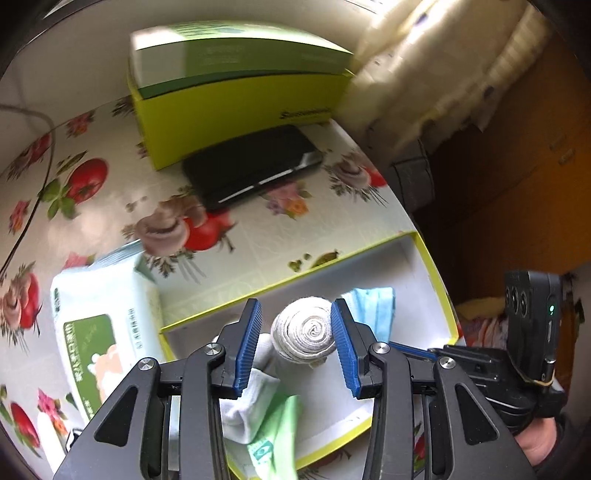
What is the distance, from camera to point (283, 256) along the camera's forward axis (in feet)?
0.727

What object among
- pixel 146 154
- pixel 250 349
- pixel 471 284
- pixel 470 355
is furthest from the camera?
pixel 471 284

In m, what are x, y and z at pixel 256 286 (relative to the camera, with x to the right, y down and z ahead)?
(-0.034, 0.035, 0.203)

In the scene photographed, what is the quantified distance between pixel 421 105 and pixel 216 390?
0.460 m

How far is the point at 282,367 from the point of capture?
0.587 ft

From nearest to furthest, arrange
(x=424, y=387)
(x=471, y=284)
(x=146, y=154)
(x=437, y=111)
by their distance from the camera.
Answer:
(x=424, y=387) → (x=146, y=154) → (x=437, y=111) → (x=471, y=284)

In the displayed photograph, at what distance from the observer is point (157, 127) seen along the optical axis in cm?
16.3

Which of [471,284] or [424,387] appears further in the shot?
[471,284]

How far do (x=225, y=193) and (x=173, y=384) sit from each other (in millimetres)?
189

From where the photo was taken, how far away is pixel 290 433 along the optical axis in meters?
0.118

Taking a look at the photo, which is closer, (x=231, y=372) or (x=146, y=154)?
(x=231, y=372)

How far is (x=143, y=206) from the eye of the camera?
0.194m

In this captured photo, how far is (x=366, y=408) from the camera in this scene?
181 millimetres

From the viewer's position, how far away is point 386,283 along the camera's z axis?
0.792ft

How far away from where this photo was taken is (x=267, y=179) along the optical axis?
0.239 metres

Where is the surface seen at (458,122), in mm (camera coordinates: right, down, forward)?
(537, -408, 508)

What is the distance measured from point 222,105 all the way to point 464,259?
3.267 ft

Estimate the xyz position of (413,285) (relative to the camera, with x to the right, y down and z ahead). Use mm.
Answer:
(148, 47, 252)

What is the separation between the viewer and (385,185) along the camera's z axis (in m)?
0.300

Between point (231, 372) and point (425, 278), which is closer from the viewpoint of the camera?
point (231, 372)

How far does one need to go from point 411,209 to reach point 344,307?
61.3cm

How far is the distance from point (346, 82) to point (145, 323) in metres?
0.351

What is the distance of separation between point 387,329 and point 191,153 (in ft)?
0.906
